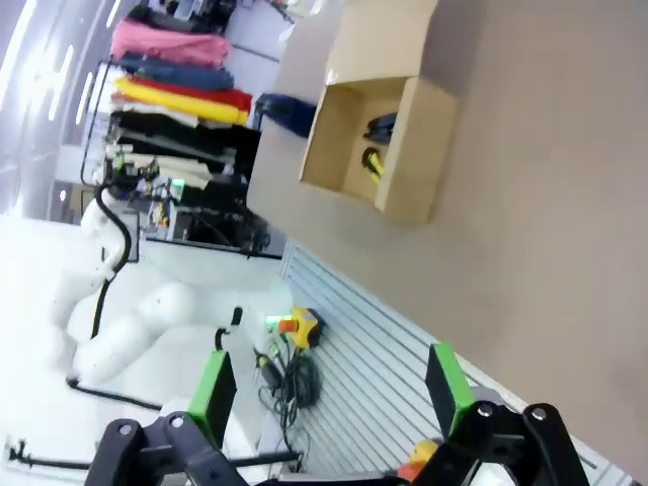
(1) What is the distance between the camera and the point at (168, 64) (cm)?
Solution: about 167.3 centimeters
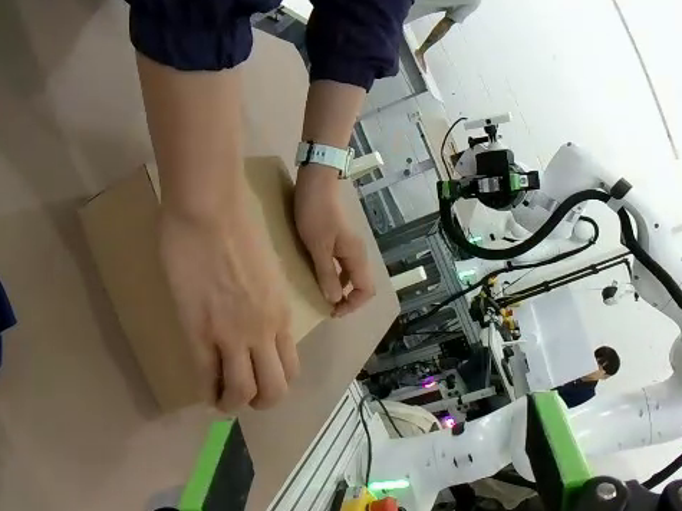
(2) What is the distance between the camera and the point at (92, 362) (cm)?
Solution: about 35.3 centimeters
